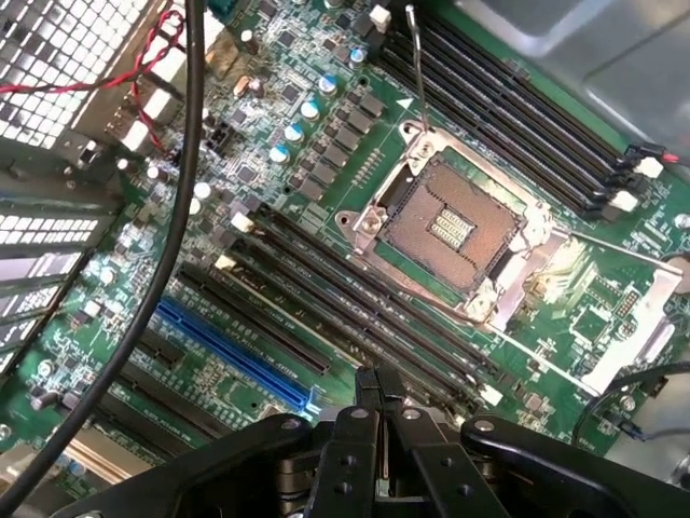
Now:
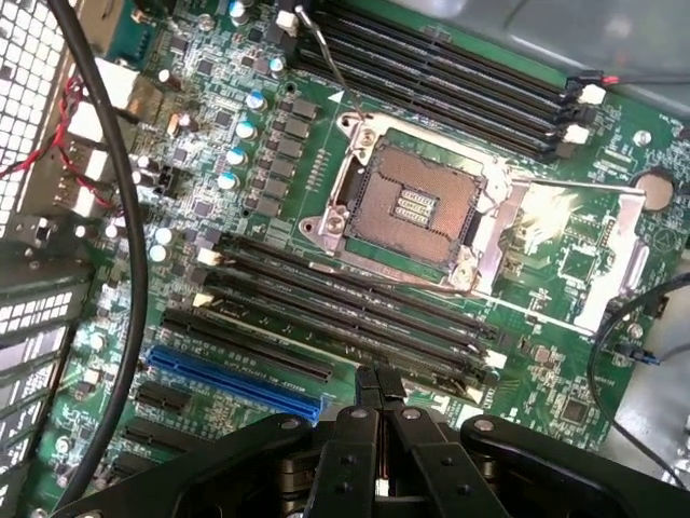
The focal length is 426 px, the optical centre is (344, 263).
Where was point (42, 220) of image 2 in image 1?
[91, 143]
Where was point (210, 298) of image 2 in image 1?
[233, 263]
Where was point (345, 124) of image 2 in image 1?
[406, 131]
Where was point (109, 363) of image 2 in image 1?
[113, 300]
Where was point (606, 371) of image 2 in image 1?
[590, 435]
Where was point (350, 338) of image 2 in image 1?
[355, 338]
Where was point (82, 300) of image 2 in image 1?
[103, 231]
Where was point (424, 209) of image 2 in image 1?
[459, 233]
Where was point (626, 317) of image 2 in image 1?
[624, 388]
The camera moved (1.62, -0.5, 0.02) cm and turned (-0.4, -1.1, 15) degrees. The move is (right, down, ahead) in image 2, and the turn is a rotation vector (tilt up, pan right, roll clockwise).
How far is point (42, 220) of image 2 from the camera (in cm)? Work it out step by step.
Same point in image 1: (91, 143)
Lens distortion: small
Without the rotation = (91, 143) rotated by (0.4, 1.1, -15) degrees = (79, 209)
Parallax in x = 79 - 42 = 37 px
Pixels from centre = 79 - 344 = -265 px
Depth = (focal length * move right - pixels from centre * move ahead) / parallax = (426 * 1.62 - (-265) * 0.02) / 37 = (690.12 - (-5.3)) / 37 = 695.42 / 37 = 18.8 cm
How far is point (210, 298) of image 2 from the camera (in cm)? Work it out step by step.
Same point in image 1: (233, 263)
Lens distortion: small
Without the rotation = (233, 263) rotated by (0.4, 1.1, -15) degrees = (245, 288)
Parallax in x = 245 - 210 = 35 px
Pixels from centre = 245 - 344 = -99 px
Depth = (focal length * move right - pixels from centre * move ahead) / parallax = (426 * 1.62 - (-99) * 0.02) / 35 = (690.12 - (-1.98)) / 35 = 692.1 / 35 = 19.8 cm
